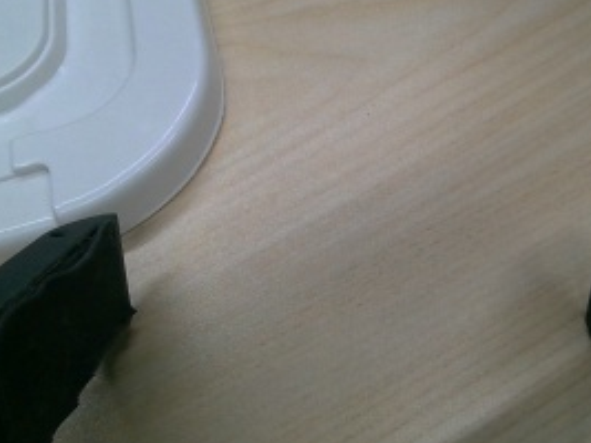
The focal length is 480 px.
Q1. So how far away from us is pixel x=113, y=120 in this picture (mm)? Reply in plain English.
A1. I'd estimate 106 mm.

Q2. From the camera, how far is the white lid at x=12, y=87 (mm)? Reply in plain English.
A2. I'd estimate 114 mm.

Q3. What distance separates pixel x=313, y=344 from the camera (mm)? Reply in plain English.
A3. The depth is 97 mm.

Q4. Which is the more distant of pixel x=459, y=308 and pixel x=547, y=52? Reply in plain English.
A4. The more distant is pixel x=547, y=52.

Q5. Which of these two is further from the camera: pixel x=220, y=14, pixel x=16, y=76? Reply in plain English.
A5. It would be pixel x=220, y=14.

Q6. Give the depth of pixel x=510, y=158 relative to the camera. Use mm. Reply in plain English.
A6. Approximately 113 mm.

